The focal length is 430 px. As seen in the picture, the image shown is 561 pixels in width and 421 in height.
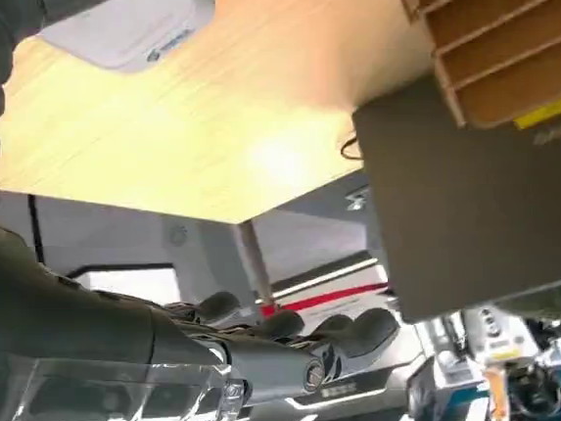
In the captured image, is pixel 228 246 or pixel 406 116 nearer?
pixel 406 116

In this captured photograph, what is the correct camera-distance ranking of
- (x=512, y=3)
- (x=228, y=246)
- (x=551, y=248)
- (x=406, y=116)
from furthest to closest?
(x=228, y=246)
(x=406, y=116)
(x=551, y=248)
(x=512, y=3)

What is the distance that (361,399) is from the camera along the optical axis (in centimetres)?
788.6

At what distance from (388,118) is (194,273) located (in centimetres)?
125.5

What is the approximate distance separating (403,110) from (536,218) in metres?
0.173

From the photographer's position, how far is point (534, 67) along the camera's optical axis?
23.0cm

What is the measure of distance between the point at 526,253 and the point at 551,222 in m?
0.030

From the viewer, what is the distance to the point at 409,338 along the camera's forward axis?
7.868 m

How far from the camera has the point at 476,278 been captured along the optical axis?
0.328 metres

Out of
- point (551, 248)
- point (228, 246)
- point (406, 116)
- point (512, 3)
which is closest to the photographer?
point (512, 3)

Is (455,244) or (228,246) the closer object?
(455,244)

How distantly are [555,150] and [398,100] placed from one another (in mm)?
162

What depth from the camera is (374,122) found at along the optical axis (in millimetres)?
455

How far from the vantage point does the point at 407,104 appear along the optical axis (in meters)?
0.436

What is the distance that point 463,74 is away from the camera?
0.710ft

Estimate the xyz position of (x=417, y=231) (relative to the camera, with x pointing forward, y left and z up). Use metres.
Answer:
(0.370, -0.121, -0.019)

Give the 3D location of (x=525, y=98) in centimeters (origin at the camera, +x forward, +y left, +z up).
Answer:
(23.1, -13.5, 6.2)

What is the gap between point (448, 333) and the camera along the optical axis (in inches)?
82.16

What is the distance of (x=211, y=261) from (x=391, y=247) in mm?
1231

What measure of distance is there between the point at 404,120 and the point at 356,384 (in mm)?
8422

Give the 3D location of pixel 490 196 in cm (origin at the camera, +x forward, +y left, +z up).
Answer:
(34.7, -17.4, 1.2)

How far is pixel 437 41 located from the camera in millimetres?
203
